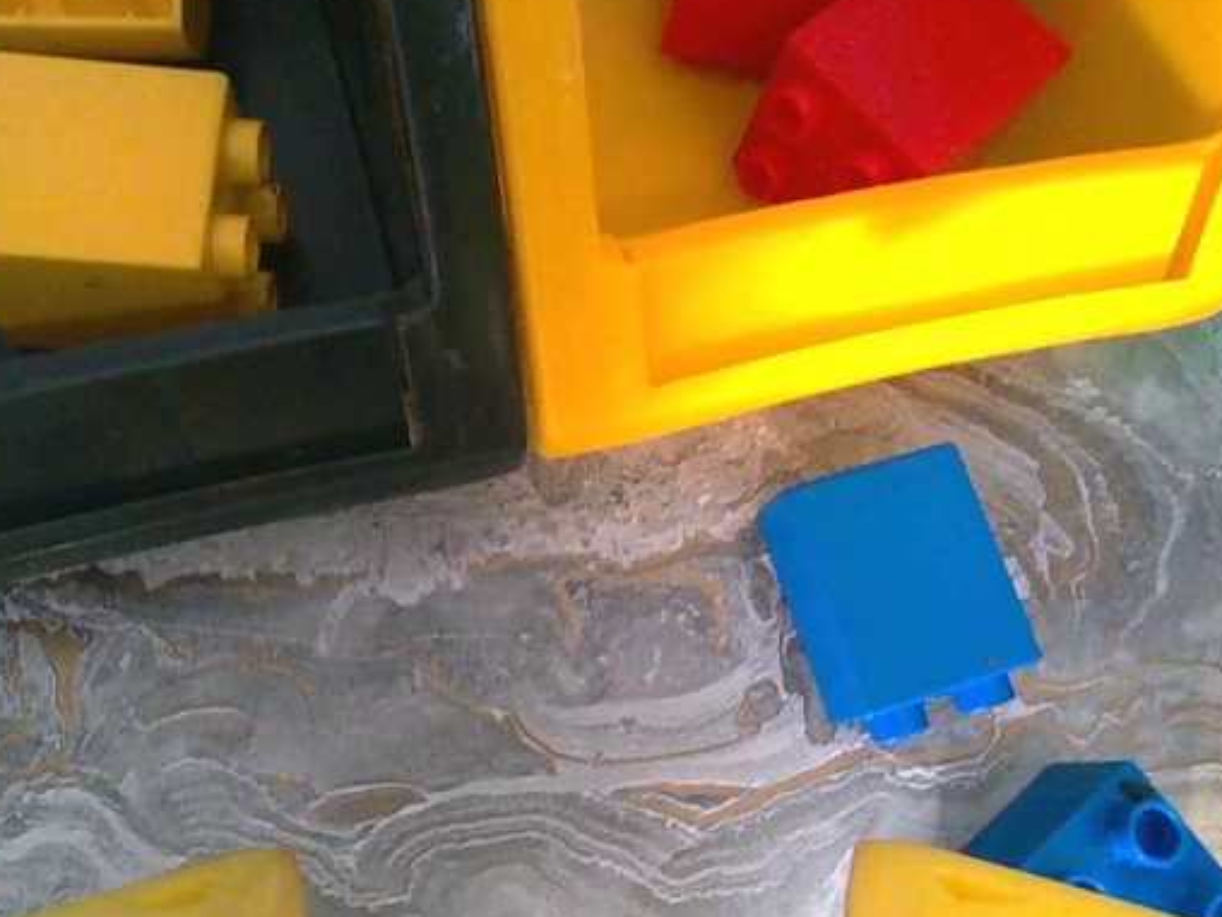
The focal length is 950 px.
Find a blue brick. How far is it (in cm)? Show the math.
Pixel: (896, 583)
Opposite edges: (855, 470), (939, 695)
Apparent size = sqrt((939 - 855)**2 + (695 - 470)**2) = 240 px
Physical size ~ 3.8 cm
Distance = focal length * physical size / apparent size = 950 * 3.8 / 240 = 15.0 cm
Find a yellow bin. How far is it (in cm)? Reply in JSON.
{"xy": [1126, 210], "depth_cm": 13.8}
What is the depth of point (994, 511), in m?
0.171
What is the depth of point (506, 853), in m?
0.147
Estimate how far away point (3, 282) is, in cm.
13.4
